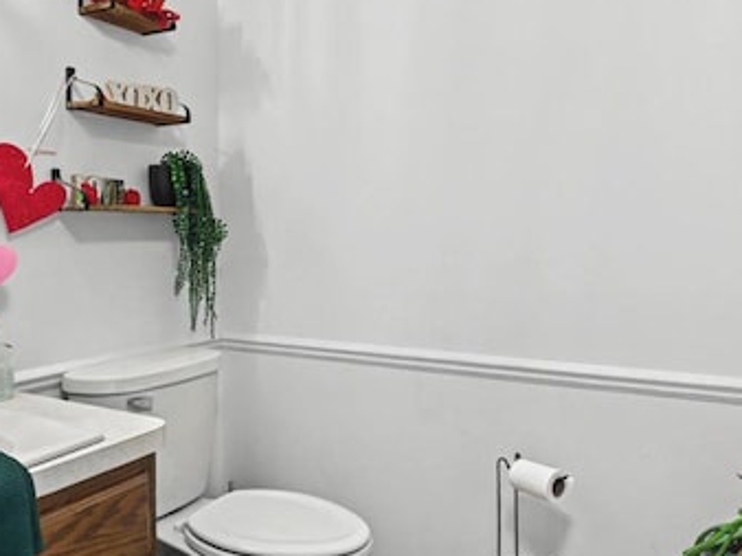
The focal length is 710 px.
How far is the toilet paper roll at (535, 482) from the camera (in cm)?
175.4
